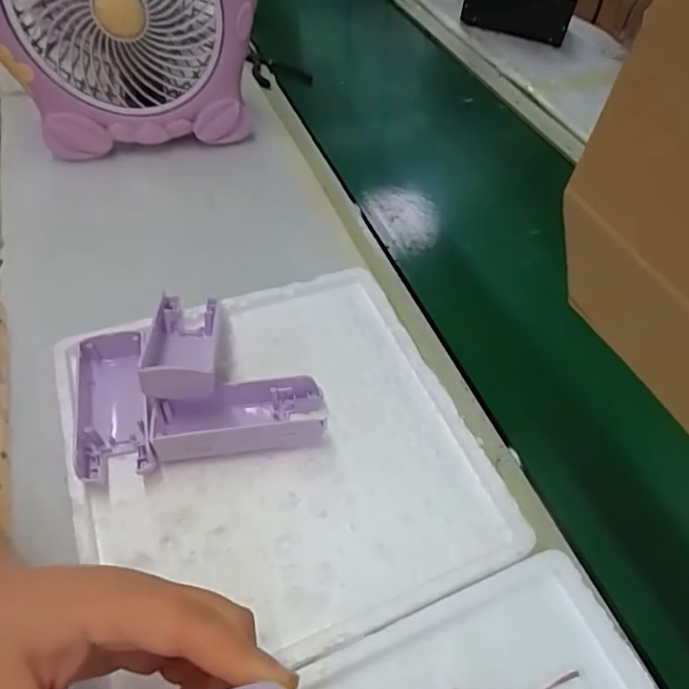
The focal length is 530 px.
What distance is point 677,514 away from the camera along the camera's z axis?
1.163 feet

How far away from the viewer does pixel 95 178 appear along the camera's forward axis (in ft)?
1.982

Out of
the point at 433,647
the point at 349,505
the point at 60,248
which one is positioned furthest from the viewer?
the point at 60,248

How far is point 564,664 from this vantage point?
27.3cm

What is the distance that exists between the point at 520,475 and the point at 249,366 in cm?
21.9

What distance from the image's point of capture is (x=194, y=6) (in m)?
0.563

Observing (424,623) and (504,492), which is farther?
(504,492)

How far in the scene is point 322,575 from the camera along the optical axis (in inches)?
12.21

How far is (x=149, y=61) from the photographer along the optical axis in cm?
58.5

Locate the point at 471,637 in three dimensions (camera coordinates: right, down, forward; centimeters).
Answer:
(7.1, 16.4, 28.2)

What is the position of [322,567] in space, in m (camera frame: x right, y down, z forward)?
(-0.012, 0.135, 0.314)

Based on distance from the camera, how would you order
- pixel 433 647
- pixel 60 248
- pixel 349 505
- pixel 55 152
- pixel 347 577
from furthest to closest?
pixel 55 152, pixel 60 248, pixel 349 505, pixel 347 577, pixel 433 647

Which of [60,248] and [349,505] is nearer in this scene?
[349,505]

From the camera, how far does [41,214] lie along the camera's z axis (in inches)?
21.98

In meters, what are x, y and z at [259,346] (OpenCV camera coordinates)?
(-0.065, 0.003, 0.422)

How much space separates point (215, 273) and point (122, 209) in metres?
0.120

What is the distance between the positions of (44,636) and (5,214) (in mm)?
477

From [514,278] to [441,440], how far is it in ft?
0.764

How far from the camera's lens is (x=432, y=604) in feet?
0.953

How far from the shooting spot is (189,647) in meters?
0.186

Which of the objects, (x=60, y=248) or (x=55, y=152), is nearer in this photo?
(x=60, y=248)

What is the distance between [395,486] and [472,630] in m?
0.100

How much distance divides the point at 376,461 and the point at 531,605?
132mm
